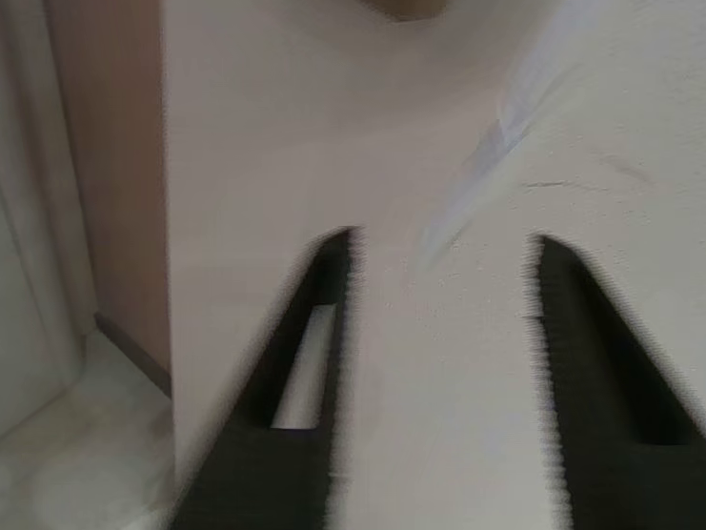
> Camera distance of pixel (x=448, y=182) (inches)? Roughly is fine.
10 inches
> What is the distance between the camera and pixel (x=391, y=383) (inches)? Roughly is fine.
14 inches
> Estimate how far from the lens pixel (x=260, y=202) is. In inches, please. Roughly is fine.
12 inches
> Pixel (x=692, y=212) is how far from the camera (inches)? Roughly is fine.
8 inches
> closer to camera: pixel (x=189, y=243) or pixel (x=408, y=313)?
Pixel (x=408, y=313)
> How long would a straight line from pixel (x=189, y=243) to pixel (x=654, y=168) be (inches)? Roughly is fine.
10 inches
